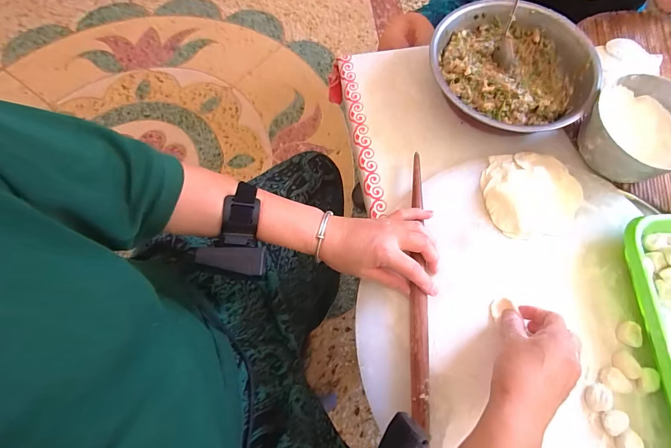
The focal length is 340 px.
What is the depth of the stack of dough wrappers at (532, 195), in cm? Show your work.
Opposite edges: (481, 194), (583, 194)
Real size ≈ 13.8 cm
Size in the image = 583 - 481 = 102 px
Distance = focal length * real size / size in the image = 340 * 13.8 / 102 = 46.0 cm
